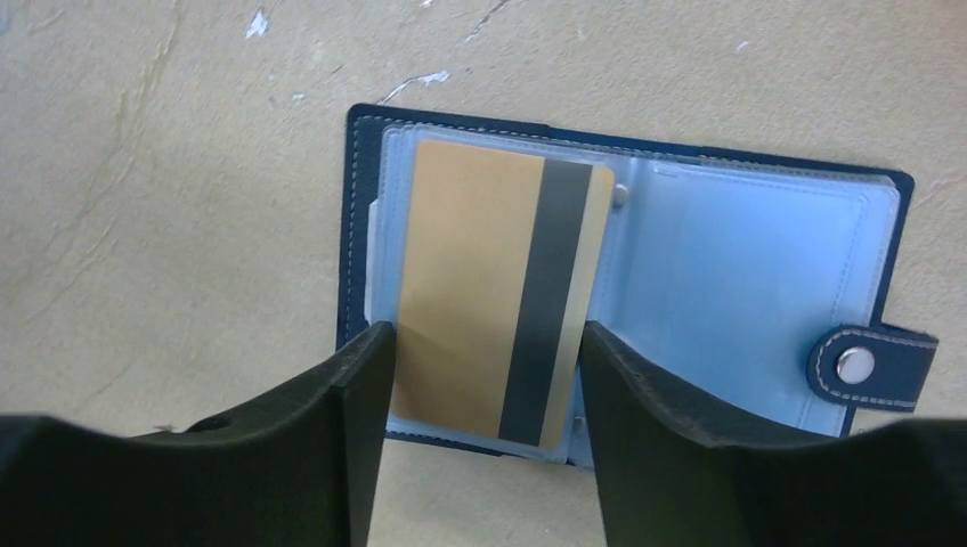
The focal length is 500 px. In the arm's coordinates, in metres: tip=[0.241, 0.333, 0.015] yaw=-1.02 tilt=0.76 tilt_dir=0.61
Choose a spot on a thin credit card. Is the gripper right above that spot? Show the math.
Thin credit card: at (509, 210)
Spot straight below the gripper: (487, 332)
Gap right in the picture ≈ 0.006 m
Gap up in the picture ≈ 0.036 m
Picture right, in the arm's axes = (cos(yaw), sin(yaw)) = (cos(-1.02), sin(-1.02)) = (0.523, -0.852)
Picture up, in the arm's axes = (-sin(yaw), cos(yaw)) = (0.852, 0.523)
Move = gap right × picture right + gap up × picture up = 0.006 × (0.523, -0.852) + 0.036 × (0.852, 0.523) = (0.034, 0.014) m
Goal = tip + move = (0.241, 0.333) + (0.034, 0.014) = (0.275, 0.347) m
Length of the move = √(0.034² + 0.014²) = 0.037 m
Lined up (within 0.02 m)? 0.037 ≥ 0.02, so no
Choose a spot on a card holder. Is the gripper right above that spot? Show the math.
Card holder: at (747, 255)
Spot straight below the gripper: (487, 332)
Gap right in the picture ≈ 0.074 m
Gap up in the picture ≈ 0.024 m
Picture right, in the arm's axes = (cos(yaw), sin(yaw)) = (cos(-1.02), sin(-1.02)) = (0.523, -0.852)
Picture up, in the arm's axes = (-sin(yaw), cos(yaw)) = (0.852, 0.523)
Move = gap right × picture right + gap up × picture up = 0.074 × (0.523, -0.852) + 0.024 × (0.852, 0.523) = (0.059, -0.050) m
Goal = tip + move = (0.241, 0.333) + (0.059, -0.050) = (0.300, 0.283) m
Length of the move = √(0.059² + (-0.050)²) = 0.077 m
Lined up (within 0.02 m)? 0.077 ≥ 0.02, so no
